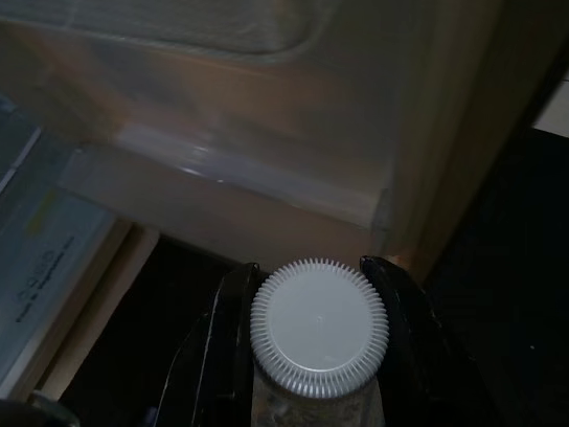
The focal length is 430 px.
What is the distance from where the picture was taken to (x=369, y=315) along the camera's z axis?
0.083 meters

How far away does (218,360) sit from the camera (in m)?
0.076

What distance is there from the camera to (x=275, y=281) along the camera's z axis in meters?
0.089

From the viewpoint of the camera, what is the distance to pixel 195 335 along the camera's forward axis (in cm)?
8.3

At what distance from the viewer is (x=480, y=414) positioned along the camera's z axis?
2.59 inches

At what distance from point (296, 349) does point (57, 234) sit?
29.01 inches

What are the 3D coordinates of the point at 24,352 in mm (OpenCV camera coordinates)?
(-441, 235, 715)

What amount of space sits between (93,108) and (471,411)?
47.9 cm

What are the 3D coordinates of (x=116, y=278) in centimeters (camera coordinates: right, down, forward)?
(-31.3, 12.2, 78.8)

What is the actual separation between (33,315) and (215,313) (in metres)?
0.758

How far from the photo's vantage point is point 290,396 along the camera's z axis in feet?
0.255

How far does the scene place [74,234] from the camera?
0.736 meters

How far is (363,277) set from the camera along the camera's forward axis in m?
0.088

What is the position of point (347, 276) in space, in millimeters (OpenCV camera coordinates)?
(13, 13, 89)

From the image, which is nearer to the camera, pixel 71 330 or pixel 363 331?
pixel 363 331

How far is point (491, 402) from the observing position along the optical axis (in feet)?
0.226

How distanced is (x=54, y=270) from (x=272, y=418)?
0.732 metres

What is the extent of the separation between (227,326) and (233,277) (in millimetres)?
15

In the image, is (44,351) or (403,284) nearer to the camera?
(403,284)

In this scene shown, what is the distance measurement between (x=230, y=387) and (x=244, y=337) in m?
0.012

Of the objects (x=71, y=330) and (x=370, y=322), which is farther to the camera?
(x=71, y=330)
